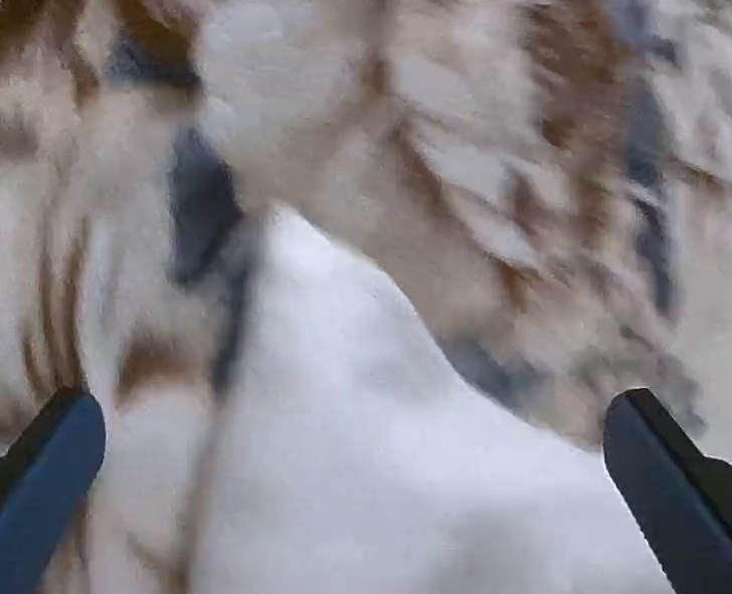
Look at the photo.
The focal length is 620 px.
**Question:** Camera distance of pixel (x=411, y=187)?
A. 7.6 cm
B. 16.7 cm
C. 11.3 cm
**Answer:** B

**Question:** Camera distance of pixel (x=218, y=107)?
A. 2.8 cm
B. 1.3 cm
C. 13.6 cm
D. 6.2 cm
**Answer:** C

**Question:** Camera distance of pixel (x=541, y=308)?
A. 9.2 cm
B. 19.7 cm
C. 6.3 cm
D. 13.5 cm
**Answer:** B

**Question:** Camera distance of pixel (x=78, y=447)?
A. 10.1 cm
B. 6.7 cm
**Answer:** A

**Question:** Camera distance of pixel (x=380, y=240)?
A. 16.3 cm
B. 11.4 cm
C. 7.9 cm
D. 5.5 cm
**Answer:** A

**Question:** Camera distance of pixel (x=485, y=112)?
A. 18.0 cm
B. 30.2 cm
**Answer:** A

